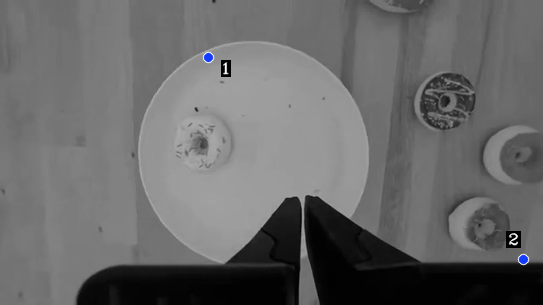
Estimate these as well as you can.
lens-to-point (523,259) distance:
26.2 cm.
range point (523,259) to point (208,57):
34.7 cm.
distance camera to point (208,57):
22.4 cm.
